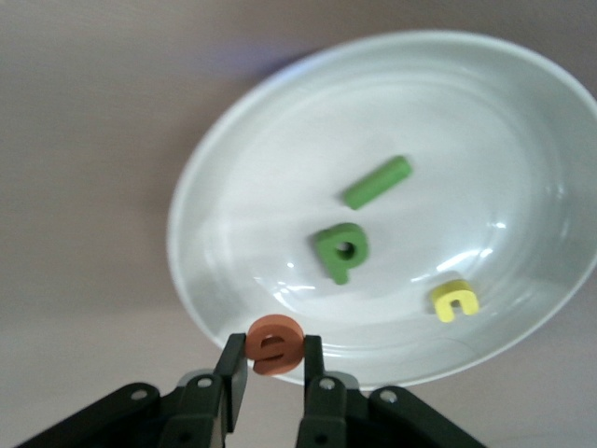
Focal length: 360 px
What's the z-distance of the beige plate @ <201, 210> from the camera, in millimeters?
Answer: 155 mm
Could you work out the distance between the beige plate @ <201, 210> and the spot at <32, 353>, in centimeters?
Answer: 18.5 cm
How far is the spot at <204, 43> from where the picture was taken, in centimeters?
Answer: 13.6 cm
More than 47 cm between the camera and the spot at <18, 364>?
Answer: no
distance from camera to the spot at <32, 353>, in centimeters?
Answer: 23.9 cm
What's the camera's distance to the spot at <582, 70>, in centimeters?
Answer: 14.5 cm
